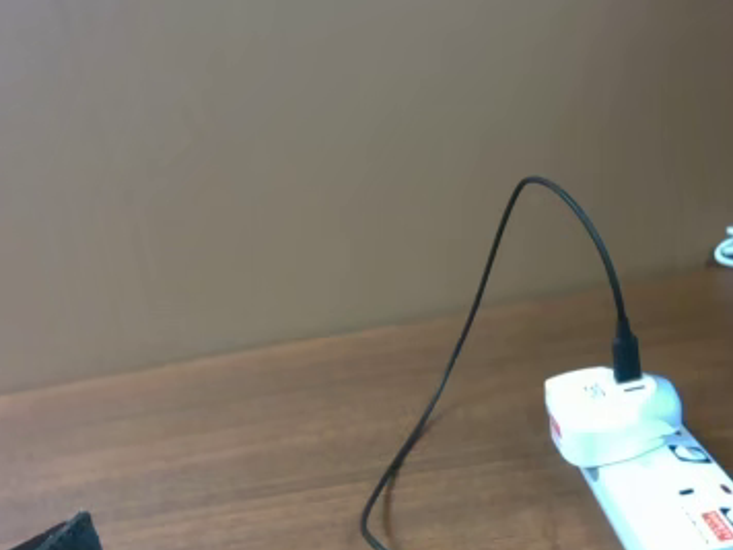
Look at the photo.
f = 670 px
- I'd like to know which is nearer the camera: the surface at (699, 101) or the surface at (394, 431). Answer in a sentence.
- Looking at the surface at (699, 101) and the surface at (394, 431), what sits nearer the lens is the surface at (394, 431).
- Note to self: check how much farther the surface at (534, 211) is from the camera than the surface at (42, 509). Answer in a sentence.
- The range offset of the surface at (534, 211) beyond the surface at (42, 509) is 13.6 centimetres.
- Which is nearest the camera out of the surface at (410, 472) and the surface at (423, 394)? Answer in a sentence.
- Checking the surface at (410, 472) against the surface at (423, 394), the one with less depth is the surface at (410, 472).
- Give the depth of the surface at (262, 441) relative to the camera. Answer in a sentence.
- The camera sees the surface at (262, 441) at a depth of 48.7 centimetres.
- Can you measure the surface at (534, 211) to the surface at (410, 472)? Answer in a sentence.
- The 3D distance between the surface at (534, 211) and the surface at (410, 472) comes to 28.9 centimetres.
